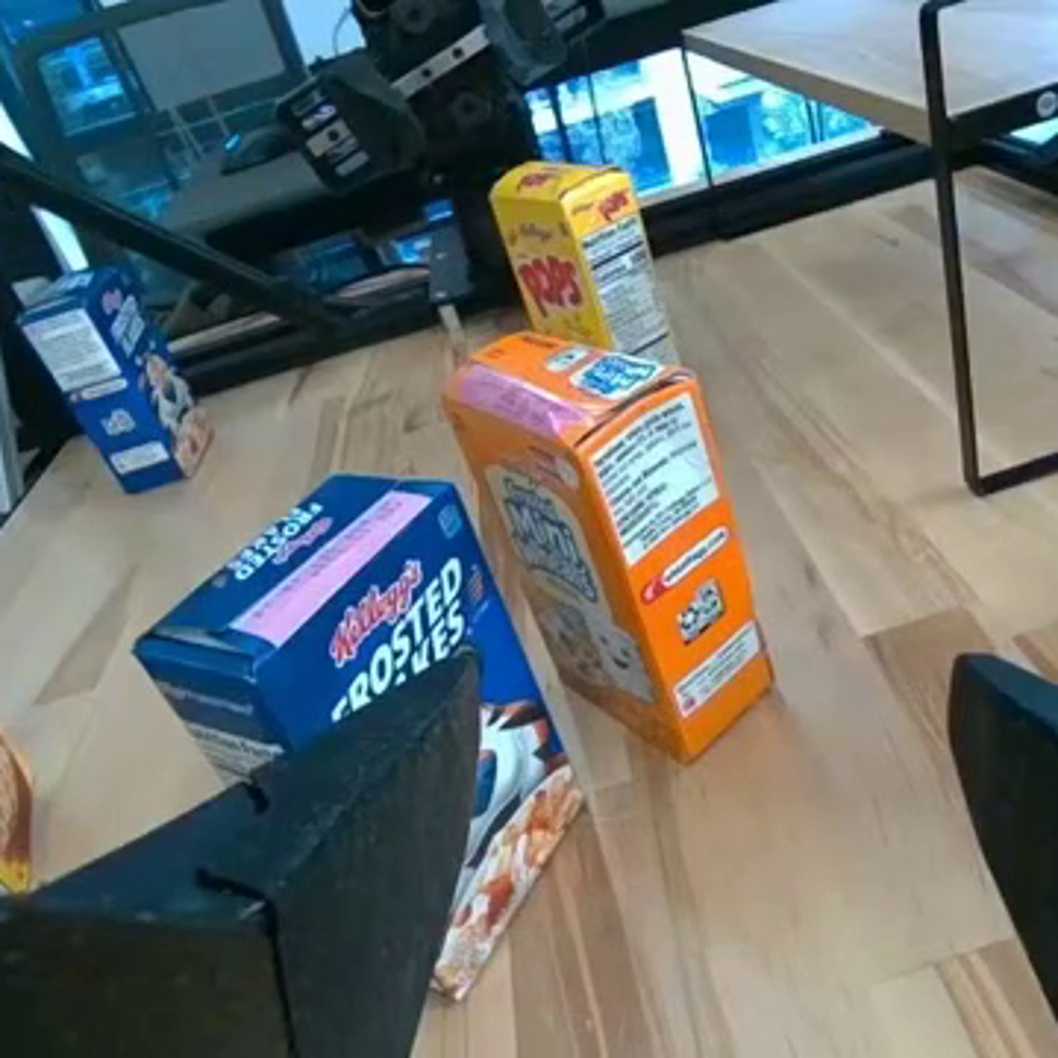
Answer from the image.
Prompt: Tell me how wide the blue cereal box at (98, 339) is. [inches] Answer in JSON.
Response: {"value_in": 2.7}

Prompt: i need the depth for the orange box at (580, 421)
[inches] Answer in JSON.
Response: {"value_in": 9.7}

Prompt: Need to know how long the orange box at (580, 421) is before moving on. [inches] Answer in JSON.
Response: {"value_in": 5.3}

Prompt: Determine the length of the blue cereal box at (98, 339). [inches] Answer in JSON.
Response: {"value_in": 5.2}

